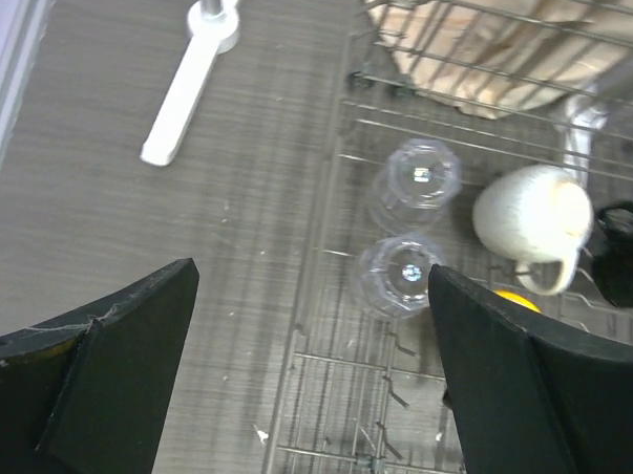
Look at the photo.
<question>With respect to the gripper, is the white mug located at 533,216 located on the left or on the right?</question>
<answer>Right.</answer>
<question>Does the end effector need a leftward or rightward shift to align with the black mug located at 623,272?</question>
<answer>Right.</answer>
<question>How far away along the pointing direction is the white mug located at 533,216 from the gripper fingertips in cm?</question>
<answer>15.9 centimetres.</answer>
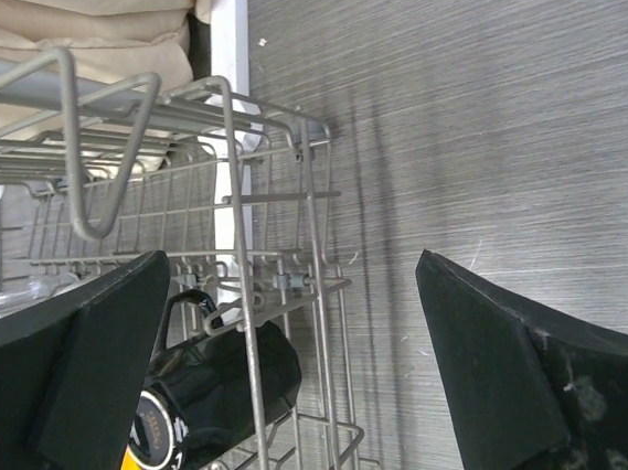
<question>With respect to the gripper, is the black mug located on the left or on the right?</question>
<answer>Left.</answer>
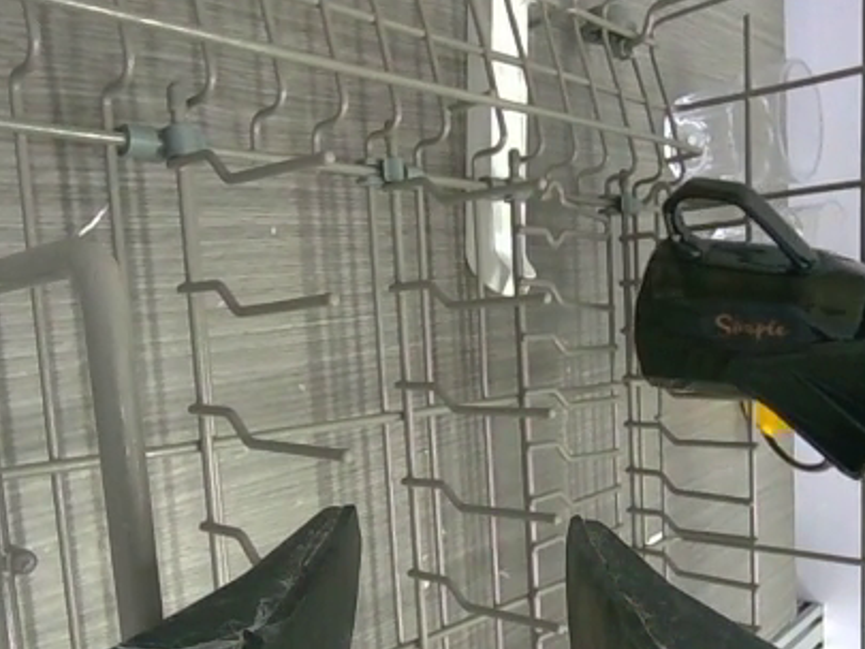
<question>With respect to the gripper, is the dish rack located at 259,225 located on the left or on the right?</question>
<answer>Left.</answer>
